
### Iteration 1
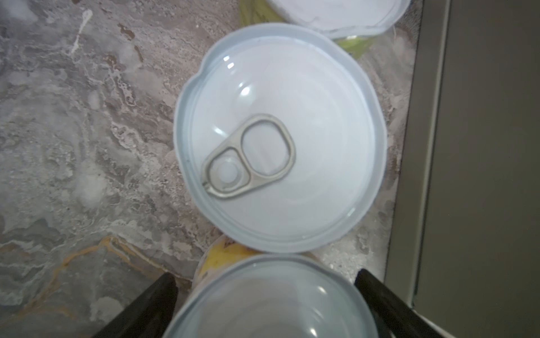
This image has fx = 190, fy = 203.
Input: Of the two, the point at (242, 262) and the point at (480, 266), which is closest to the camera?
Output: That would be the point at (242, 262).

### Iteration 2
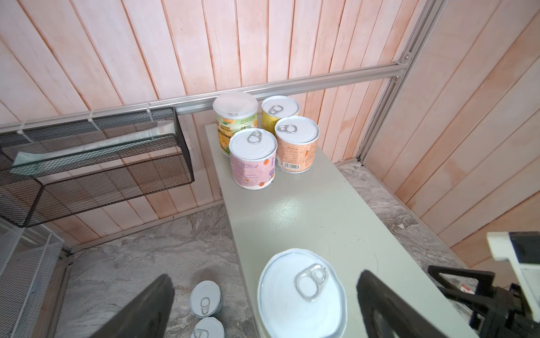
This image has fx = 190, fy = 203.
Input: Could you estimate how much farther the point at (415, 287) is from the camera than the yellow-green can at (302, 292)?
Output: by 5.9 centimeters
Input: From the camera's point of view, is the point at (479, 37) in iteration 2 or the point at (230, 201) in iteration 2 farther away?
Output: That would be the point at (479, 37) in iteration 2.

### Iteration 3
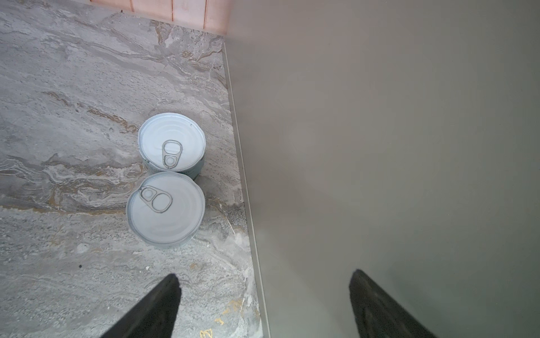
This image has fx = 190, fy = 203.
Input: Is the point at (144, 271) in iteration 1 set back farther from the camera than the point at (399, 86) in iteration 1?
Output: no
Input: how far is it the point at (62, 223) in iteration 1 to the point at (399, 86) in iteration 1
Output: Looks like 24.1 centimeters.

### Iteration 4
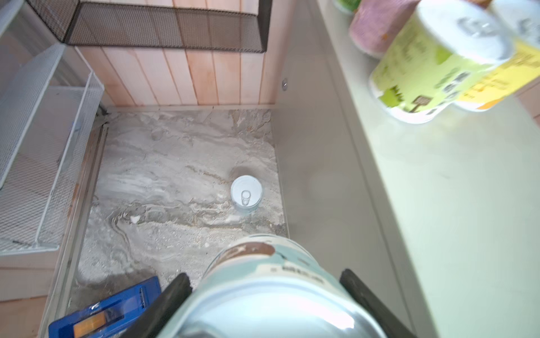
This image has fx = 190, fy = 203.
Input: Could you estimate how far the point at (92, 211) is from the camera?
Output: Around 44.5 centimeters.
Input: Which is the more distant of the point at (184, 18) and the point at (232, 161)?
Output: The point at (232, 161) is the farther one.
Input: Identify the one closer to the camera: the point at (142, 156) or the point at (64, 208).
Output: Should be the point at (64, 208).
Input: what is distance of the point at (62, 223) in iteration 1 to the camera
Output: Close to 10.5 centimeters.
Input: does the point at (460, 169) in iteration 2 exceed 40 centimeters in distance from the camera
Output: yes

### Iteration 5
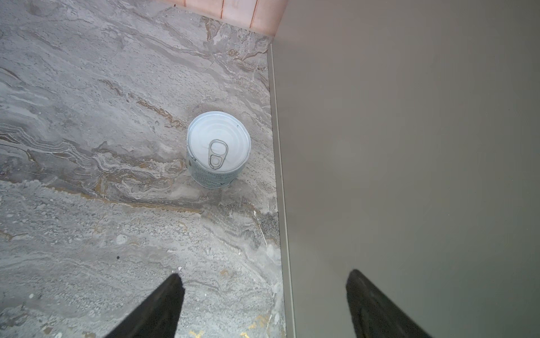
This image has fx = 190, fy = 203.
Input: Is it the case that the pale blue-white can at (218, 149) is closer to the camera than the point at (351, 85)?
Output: no
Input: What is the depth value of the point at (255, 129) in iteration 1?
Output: It's roughly 6.6 centimeters from the lens.

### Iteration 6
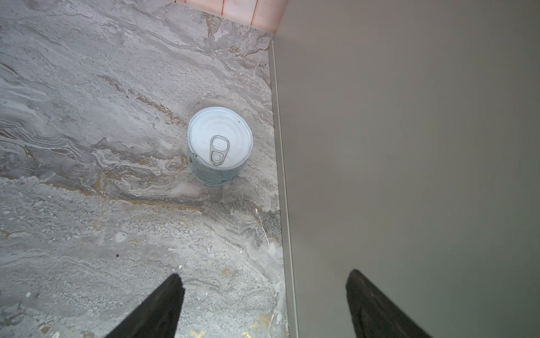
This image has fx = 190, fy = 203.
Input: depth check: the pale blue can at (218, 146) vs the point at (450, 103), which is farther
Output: Probably the pale blue can at (218, 146).
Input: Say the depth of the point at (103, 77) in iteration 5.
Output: Around 26.0 centimeters.
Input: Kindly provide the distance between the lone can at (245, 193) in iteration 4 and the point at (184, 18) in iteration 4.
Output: 36.8 centimeters or so.
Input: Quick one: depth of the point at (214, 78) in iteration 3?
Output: About 36.5 centimeters.
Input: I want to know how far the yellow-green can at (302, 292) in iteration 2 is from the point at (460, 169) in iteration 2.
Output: My estimate is 73.0 centimeters.
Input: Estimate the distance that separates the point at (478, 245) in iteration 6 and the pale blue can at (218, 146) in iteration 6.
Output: My estimate is 20.6 centimeters.
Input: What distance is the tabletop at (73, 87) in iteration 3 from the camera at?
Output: 26.7 centimeters.
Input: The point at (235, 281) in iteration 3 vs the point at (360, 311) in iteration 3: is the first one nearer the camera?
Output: no
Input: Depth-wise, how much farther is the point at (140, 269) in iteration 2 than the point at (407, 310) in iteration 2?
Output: About 49.7 centimeters further away.
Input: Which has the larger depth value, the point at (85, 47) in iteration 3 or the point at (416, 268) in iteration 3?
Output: The point at (85, 47) in iteration 3 is deeper.
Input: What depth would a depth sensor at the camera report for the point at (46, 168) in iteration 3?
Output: Roughly 22.4 centimeters.
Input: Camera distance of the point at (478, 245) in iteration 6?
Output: The depth is 8.8 centimeters.
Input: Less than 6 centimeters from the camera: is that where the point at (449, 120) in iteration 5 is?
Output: no
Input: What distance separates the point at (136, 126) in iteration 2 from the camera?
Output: 42.7 centimeters, roughly.
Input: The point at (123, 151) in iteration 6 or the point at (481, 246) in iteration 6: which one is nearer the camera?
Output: The closer one is the point at (481, 246) in iteration 6.
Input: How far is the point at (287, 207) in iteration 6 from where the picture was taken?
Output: Somewhere near 26.5 centimeters.
